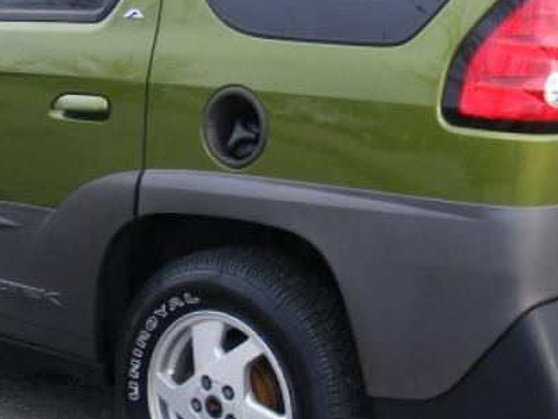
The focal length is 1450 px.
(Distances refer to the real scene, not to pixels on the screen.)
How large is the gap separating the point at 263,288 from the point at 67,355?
32.8 inches

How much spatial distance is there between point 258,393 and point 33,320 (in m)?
0.81

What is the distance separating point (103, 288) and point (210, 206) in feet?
1.69

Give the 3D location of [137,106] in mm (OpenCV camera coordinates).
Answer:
(-362, -263, 3677)

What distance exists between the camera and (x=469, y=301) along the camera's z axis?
317 cm

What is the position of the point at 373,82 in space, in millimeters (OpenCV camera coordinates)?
(212, -288, 3274)

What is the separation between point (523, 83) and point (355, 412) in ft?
2.86

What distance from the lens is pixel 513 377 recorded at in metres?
3.18

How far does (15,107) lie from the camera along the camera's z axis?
13.0 ft

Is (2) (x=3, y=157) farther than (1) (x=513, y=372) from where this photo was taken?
Yes

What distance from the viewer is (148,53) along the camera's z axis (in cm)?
367

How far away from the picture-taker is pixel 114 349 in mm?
3999

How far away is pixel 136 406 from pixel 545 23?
1473 millimetres

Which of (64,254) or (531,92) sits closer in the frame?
(531,92)

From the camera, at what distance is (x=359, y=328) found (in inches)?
131

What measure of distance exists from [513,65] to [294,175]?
1.90 ft

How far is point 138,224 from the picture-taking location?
12.4 feet

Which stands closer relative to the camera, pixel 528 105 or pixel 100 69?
pixel 528 105

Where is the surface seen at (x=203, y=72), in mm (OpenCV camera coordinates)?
(-186, -338, 3554)

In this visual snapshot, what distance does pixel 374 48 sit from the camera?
10.8 ft

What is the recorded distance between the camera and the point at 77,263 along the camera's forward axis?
153 inches
